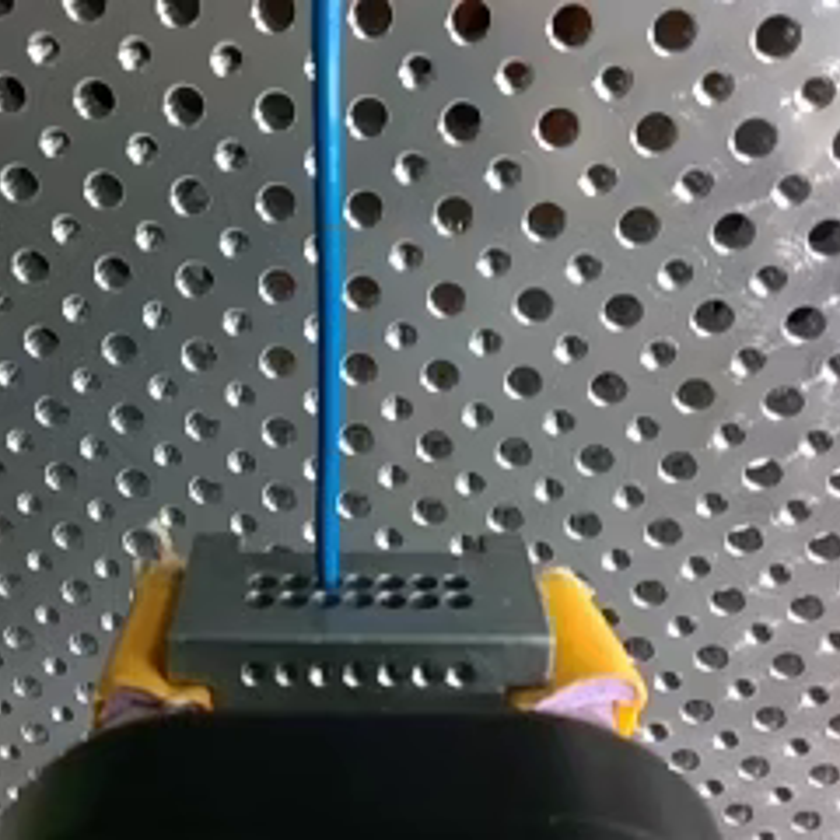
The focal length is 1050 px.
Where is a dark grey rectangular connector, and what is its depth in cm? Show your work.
Location: (425, 638)
Edges: (173, 623), (547, 623)
Span in pixels = 547 - 173 = 374 px
Physical span ≈ 4.0 cm
Distance from the camera = focal length × physical span / span in pixels = 1050 × 4.0 / 374 = 11.2 cm
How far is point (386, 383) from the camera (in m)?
0.26
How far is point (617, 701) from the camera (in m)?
0.11
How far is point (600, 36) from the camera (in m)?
0.21
